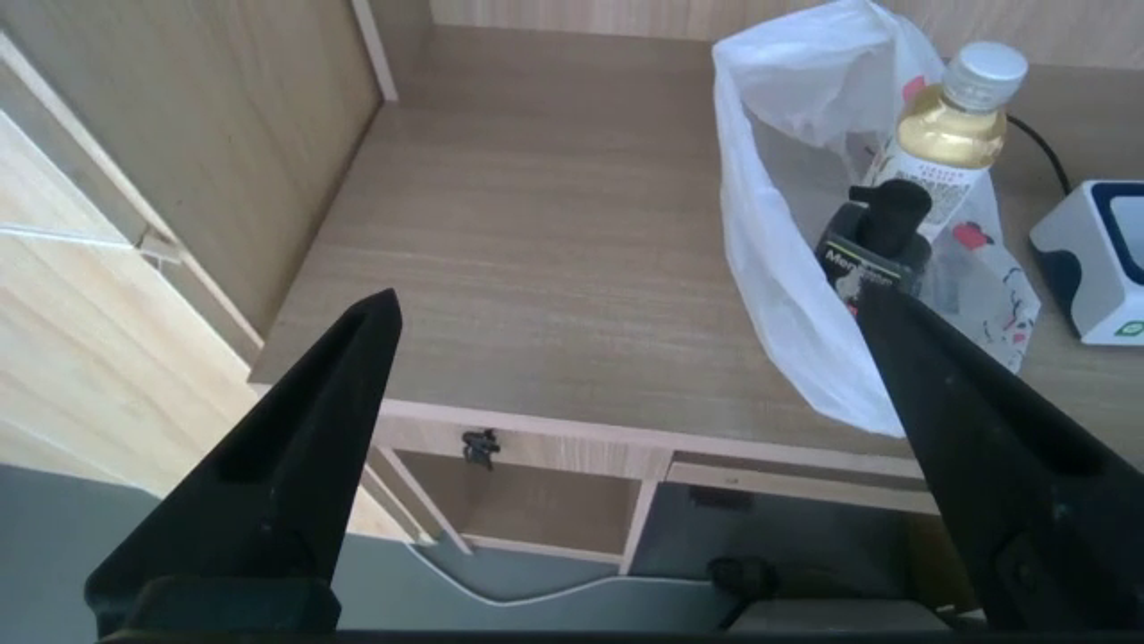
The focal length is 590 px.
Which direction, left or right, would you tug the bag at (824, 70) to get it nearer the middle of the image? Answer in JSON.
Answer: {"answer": "left"}
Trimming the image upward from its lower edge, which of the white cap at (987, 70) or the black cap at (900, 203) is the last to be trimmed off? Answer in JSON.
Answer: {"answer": "the white cap"}
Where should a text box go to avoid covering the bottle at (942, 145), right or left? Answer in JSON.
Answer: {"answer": "left"}
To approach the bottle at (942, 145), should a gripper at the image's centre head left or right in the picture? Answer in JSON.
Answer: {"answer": "right"}
